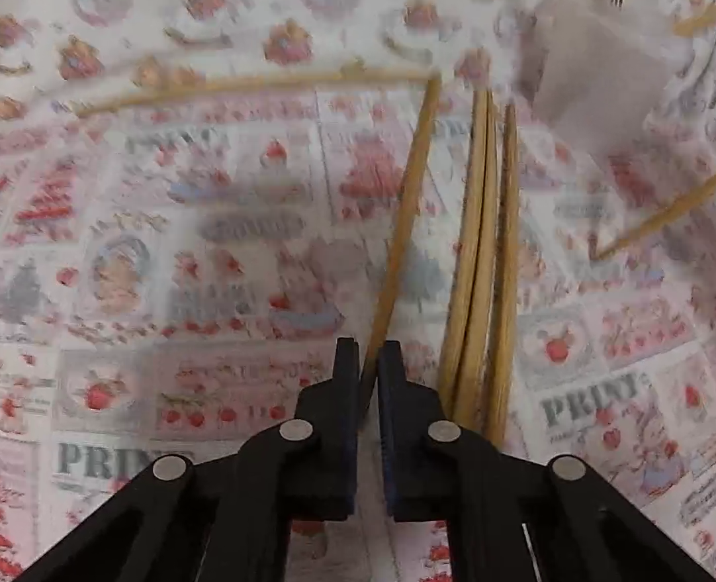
**Question:** depth of the surface at 345,24
**Answer:** Depth: 20.4 cm.

**Question:** depth of the surface at 544,77
**Answer:** Depth: 22.5 cm.

**Question:** depth of the surface at 86,441
**Answer:** Depth: 11.2 cm.

**Question:** depth of the surface at 457,96
**Answer:** Depth: 24.4 cm.

**Question:** depth of the surface at 312,288
**Answer:** Depth: 15.5 cm.

**Question:** depth of the surface at 54,120
**Answer:** Depth: 19.6 cm.

